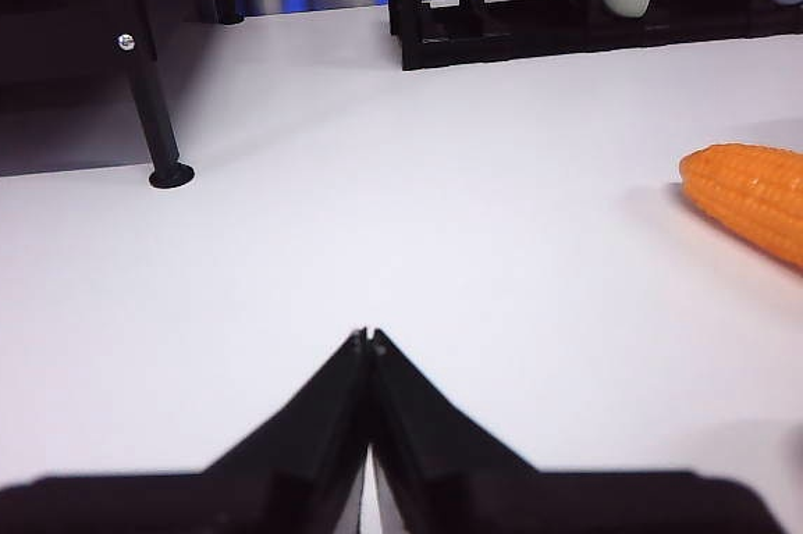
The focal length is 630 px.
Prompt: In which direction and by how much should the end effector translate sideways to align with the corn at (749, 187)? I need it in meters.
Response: From here, 0.180 m right.

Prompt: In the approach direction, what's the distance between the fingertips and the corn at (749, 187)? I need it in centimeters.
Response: 17.2 cm.

